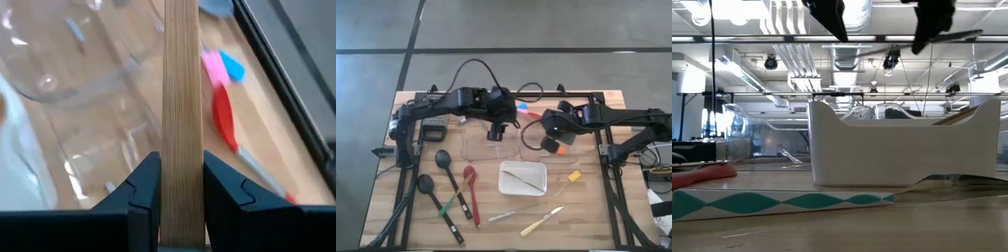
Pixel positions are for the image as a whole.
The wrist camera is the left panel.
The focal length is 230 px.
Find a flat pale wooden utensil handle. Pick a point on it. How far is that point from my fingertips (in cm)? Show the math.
Where the fingertips would meet: pixel (183, 163), depth ≈ 10.9 cm
Flat pale wooden utensil handle: pixel (182, 77), depth ≈ 9.9 cm
Ahead = object depth − fingertip depth = 9.9 − 10.9 = -1.0 cm
Right of the fingertips ≈ -0.1 cm
Down from the fingertips ≈ -3.9 cm
Straight-line distance = √(ahead² + right² + down²) = √((-1.0)² + (-0.1)² + (-3.9)²) = 4.0 cm
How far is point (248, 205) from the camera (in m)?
0.061
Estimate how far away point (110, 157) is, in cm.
32.8
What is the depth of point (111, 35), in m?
0.362
